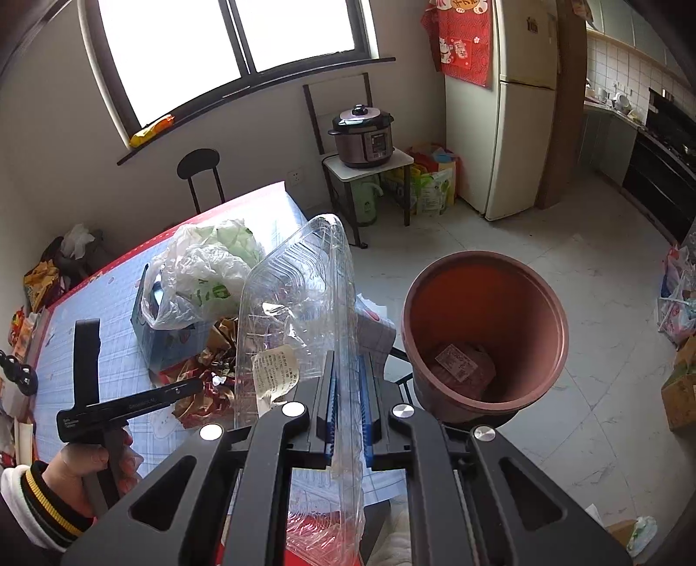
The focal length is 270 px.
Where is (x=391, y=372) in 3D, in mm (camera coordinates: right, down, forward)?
(172, 316, 984)

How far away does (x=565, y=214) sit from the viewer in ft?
4.54

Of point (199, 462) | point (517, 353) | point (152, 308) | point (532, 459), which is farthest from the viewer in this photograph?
point (532, 459)

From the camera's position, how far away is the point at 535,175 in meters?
1.23

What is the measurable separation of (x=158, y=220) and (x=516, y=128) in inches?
78.25

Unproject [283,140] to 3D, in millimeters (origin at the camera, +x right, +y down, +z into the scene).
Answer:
(-339, -803, 1253)

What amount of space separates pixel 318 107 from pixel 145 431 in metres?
1.50

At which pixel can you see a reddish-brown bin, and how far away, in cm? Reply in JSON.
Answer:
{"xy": [482, 344], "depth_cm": 51.2}

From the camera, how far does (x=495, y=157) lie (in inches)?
43.27

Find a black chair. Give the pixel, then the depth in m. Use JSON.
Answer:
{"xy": [200, 169], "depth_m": 1.019}

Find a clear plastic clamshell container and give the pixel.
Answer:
(300,304)

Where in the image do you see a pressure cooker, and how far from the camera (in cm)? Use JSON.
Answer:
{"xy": [363, 134], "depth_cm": 101.6}

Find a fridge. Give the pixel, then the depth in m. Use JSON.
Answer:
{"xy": [522, 131], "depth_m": 0.968}

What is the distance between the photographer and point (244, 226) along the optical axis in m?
0.35

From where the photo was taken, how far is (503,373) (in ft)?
1.54

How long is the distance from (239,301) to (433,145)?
1.71 m

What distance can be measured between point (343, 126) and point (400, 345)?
3.171ft

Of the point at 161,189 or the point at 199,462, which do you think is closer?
the point at 199,462

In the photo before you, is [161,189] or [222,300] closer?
[222,300]

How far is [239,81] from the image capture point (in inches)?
39.41

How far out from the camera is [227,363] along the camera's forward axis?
10.70 inches

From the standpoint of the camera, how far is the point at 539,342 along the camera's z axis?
0.35 metres
